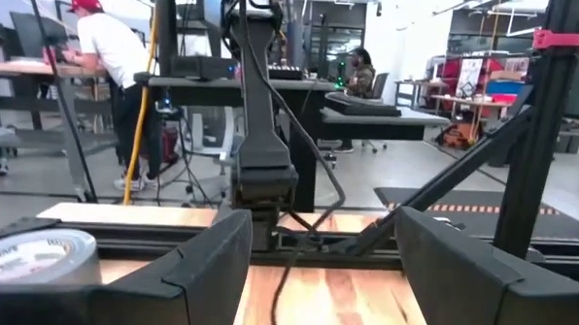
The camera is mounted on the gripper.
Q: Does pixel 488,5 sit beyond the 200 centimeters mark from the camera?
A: Yep
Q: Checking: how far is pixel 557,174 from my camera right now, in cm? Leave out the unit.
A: 360.7
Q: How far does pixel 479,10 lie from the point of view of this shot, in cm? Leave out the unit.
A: 462.8
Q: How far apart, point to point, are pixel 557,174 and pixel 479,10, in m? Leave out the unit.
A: 2.661
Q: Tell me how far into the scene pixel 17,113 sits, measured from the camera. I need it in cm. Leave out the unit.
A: 296.4
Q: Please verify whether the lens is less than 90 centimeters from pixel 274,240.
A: Yep
